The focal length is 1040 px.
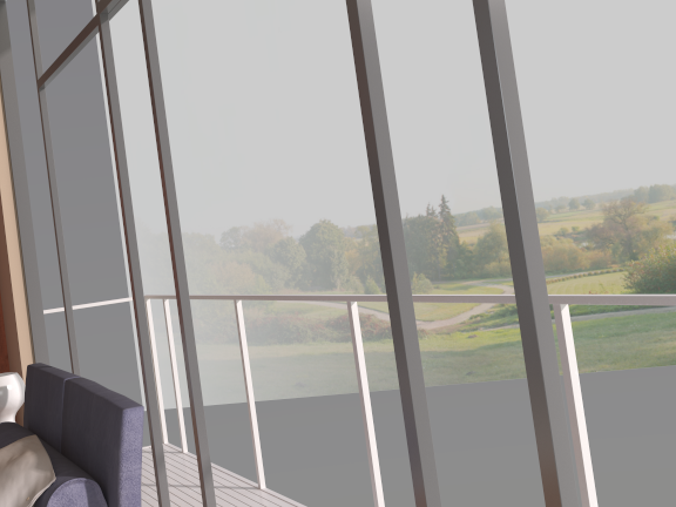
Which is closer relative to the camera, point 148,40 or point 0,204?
point 148,40

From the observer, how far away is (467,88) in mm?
22687

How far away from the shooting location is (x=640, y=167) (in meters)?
22.0

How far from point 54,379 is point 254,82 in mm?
20486

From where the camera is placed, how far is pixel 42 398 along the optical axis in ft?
13.1

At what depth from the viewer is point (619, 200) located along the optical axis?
22104mm

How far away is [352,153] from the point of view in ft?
76.6

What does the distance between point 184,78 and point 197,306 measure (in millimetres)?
5403

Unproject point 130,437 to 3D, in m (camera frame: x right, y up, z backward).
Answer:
(-0.58, -0.51, -2.92)

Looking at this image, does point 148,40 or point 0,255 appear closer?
point 148,40

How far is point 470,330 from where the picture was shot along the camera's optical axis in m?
23.0

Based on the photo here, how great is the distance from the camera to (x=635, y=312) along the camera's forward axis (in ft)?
72.7

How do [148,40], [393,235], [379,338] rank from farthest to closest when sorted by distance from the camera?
1. [379,338]
2. [148,40]
3. [393,235]

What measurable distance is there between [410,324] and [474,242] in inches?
817

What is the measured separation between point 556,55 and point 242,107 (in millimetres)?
7108

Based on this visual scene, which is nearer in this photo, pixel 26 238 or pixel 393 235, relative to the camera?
pixel 393 235

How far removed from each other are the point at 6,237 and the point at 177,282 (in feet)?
10.6

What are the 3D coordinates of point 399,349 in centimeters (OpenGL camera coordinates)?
(13, -21, -229)

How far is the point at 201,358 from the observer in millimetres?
24465

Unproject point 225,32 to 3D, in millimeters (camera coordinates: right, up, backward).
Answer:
(-2609, 5157, -23905)

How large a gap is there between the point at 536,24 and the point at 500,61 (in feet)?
69.8

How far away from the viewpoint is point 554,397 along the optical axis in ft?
6.27

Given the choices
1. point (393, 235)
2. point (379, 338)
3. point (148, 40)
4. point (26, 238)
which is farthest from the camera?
point (379, 338)
